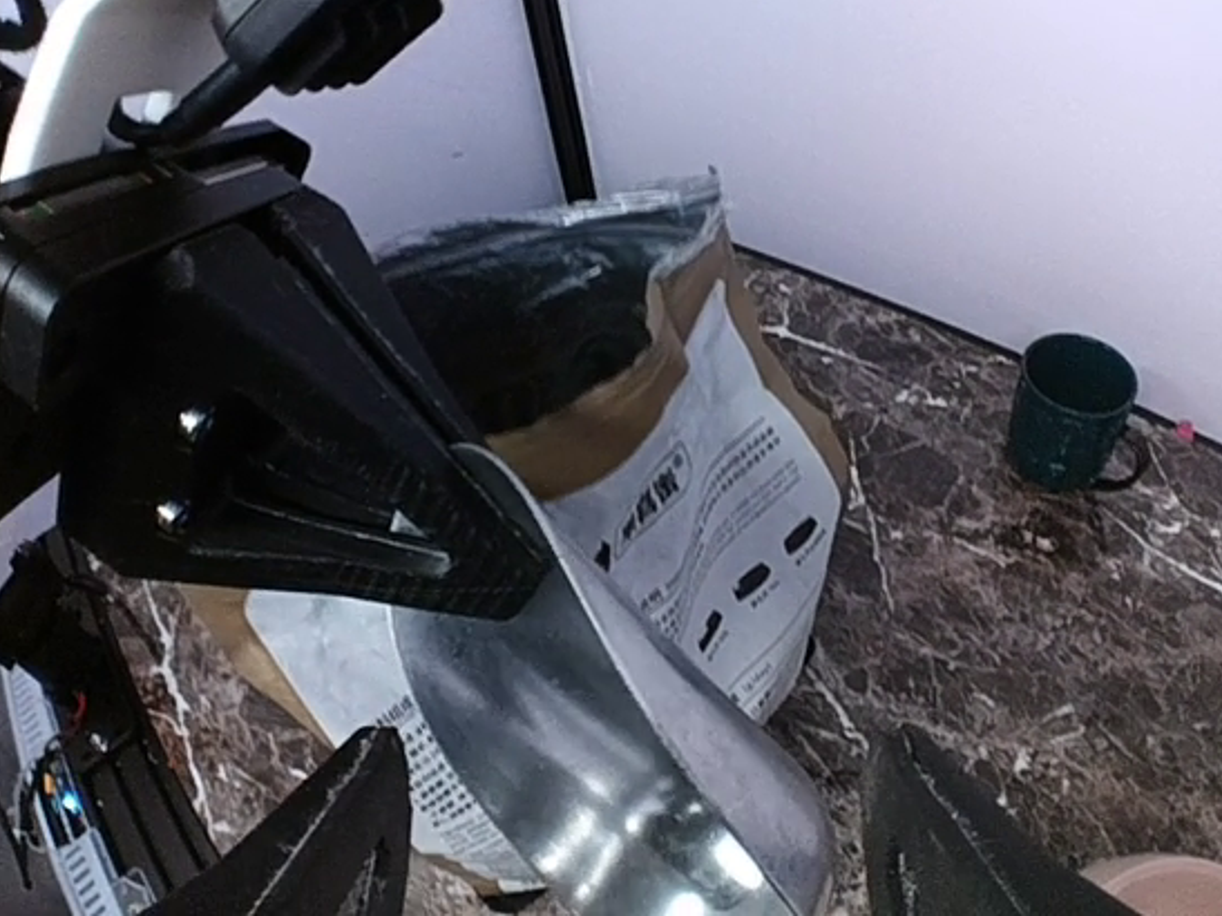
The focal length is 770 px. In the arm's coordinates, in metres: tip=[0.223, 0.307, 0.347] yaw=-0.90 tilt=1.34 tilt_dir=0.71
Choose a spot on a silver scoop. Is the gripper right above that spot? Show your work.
Silver scoop: pixel (646, 798)
Spot straight below the gripper: (671, 855)
Gap right in the picture: about -0.004 m
Gap up in the picture: about 0.010 m
Picture right, in the arm's axes = (cos(yaw), sin(yaw)) = (cos(-0.90), sin(-0.90)) = (0.622, -0.783)
Picture up, in the arm's axes = (-sin(yaw), cos(yaw)) = (0.783, 0.622)
Move = gap right * picture right + gap up * picture up = -0.004 * (0.622, -0.783) + 0.010 * (0.783, 0.622) = (0.005, 0.009) m
Target = tip + move = (0.223, 0.307) + (0.005, 0.009) = (0.228, 0.316) m
Distance to move = sqrt(0.005^2 + 0.009^2) = 0.010 m
Lined up (within 0.02 m)? 0.010 < 0.02, so yes
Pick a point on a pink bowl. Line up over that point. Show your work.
Pink bowl: pixel (1153, 883)
Spot straight below the gripper: (671, 855)
Gap right in the picture: about 0.216 m
Gap up in the picture: about 0.007 m (measured parallel to the ground, though from here the point appears below the landing spot)
Picture right, in the arm's axes = (cos(yaw), sin(yaw)) = (cos(-0.90), sin(-0.90)) = (0.622, -0.783)
Picture up, in the arm's axes = (-sin(yaw), cos(yaw)) = (0.783, 0.622)
Move = gap right * picture right + gap up * picture up = 0.216 * (0.622, -0.783) + 0.007 * (0.783, 0.622) = (0.140, -0.165) m
Target = tip + move = (0.223, 0.307) + (0.140, -0.165) = (0.363, 0.142) m
Distance to move = sqrt(0.140^2 + (-0.165)^2) = 0.216 m
Already lined up (within 0.02 m)? 0.216 >= 0.02, so no
